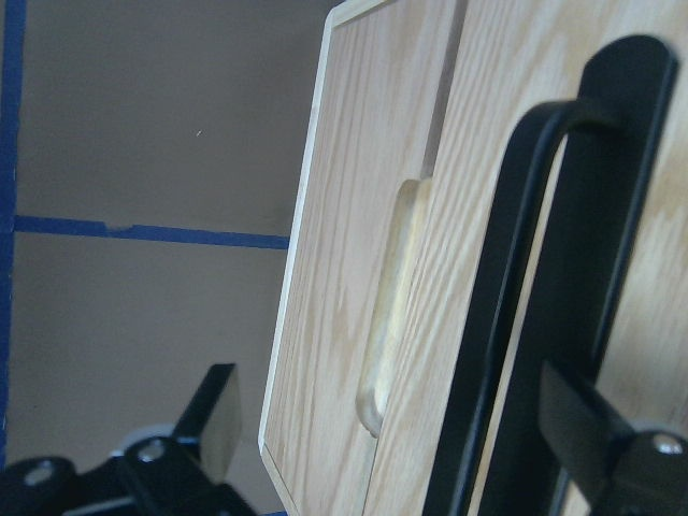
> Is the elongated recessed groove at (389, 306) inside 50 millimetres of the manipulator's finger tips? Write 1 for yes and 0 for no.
0
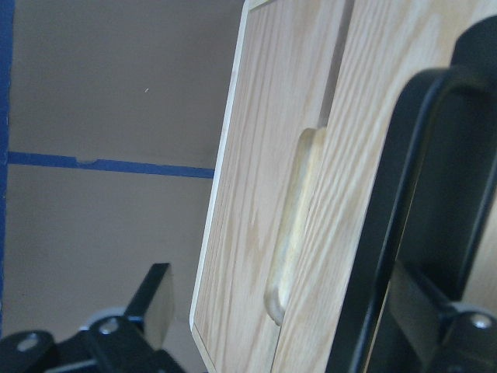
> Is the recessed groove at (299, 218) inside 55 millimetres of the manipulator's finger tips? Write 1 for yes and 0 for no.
0
